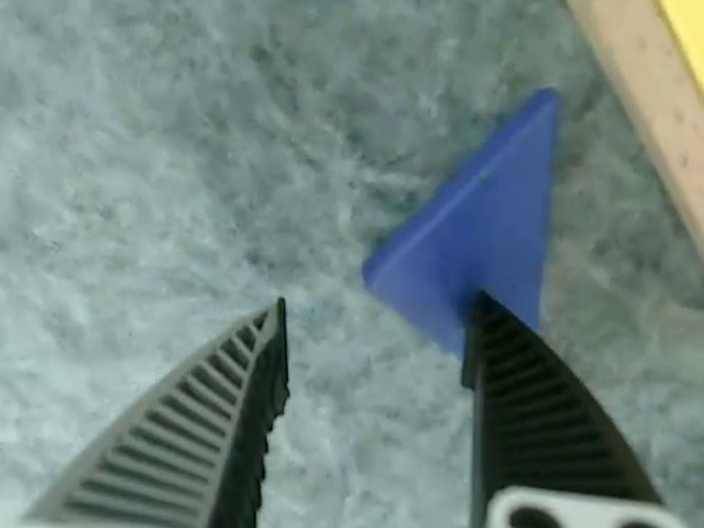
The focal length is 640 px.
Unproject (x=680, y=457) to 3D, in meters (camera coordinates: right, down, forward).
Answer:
(0.071, 0.042, 0.144)

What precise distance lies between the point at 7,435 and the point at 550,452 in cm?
10.9

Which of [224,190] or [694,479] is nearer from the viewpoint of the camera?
[224,190]

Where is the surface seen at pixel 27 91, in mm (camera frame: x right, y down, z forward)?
(-54, -29, 105)

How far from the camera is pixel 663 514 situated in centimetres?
7.4

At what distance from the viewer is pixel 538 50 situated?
0.339 ft

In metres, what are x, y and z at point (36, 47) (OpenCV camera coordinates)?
(-0.051, -0.035, 0.102)

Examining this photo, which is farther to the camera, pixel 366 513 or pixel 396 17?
pixel 366 513

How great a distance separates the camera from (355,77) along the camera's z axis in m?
0.10

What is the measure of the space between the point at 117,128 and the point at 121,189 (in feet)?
0.04

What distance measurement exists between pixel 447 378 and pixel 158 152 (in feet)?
0.23

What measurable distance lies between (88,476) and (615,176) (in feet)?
0.31

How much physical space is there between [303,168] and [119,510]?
0.196ft

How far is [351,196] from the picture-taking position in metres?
0.11

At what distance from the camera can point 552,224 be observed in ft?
0.38

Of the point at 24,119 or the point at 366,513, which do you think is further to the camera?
the point at 366,513

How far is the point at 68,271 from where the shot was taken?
4.70 inches

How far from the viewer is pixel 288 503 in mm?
145

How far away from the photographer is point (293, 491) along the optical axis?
14.4 cm

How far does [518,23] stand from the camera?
0.334ft
